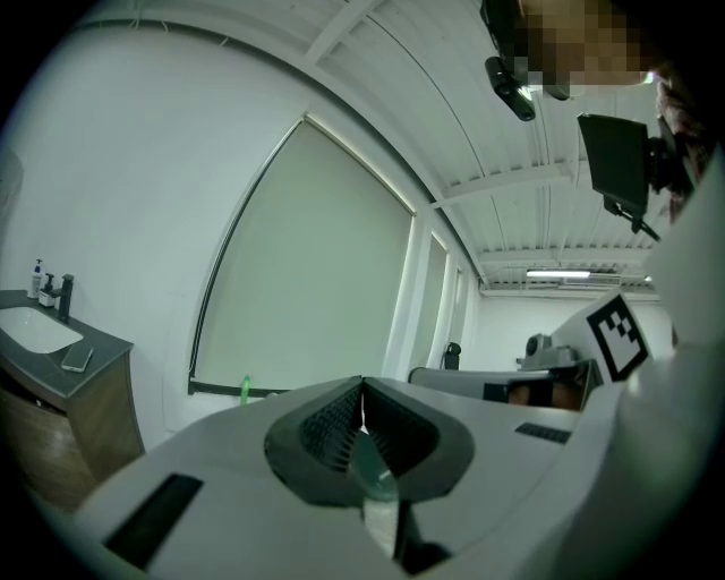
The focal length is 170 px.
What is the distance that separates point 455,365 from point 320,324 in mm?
2131

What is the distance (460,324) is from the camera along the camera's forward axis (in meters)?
2.992

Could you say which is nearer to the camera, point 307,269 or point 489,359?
point 307,269

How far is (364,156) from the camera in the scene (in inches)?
55.31

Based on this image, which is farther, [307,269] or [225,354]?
[307,269]

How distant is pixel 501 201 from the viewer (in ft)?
5.541

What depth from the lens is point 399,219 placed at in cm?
182.3

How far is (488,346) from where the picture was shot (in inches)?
137.96

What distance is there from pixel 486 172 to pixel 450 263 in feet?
4.856

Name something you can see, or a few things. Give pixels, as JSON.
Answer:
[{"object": "sink", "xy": [40, 331]}]

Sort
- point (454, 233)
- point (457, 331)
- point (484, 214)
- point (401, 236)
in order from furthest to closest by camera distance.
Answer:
point (457, 331) > point (454, 233) > point (484, 214) > point (401, 236)

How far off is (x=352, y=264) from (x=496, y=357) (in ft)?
13.838

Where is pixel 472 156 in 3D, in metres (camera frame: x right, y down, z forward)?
(1.174, -1.411, 1.316)

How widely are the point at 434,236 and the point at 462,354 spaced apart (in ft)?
7.956

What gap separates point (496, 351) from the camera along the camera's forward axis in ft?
10.954

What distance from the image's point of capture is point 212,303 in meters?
0.768

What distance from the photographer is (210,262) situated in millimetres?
628

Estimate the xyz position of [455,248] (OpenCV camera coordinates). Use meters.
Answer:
(1.631, -0.736, 2.655)
